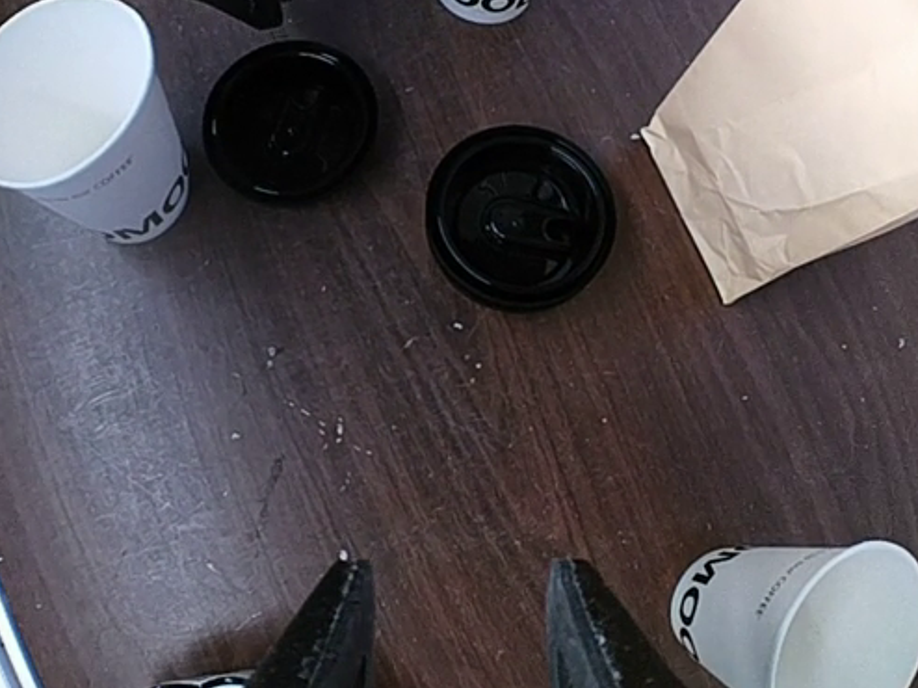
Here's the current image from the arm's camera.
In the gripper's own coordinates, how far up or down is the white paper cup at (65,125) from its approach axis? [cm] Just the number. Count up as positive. 5.1
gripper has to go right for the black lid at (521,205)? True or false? True
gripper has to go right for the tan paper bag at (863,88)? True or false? True
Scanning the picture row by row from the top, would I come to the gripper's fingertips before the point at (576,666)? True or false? True
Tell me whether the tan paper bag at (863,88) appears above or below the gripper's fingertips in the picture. Above
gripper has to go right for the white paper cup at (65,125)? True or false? False
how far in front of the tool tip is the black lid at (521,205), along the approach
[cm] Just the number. 23.0
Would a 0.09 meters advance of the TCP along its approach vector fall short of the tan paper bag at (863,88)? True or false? True
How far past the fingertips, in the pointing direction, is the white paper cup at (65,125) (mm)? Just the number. 135
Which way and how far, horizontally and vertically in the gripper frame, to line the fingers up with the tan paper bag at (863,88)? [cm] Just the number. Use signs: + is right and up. [14.8, 6.6]
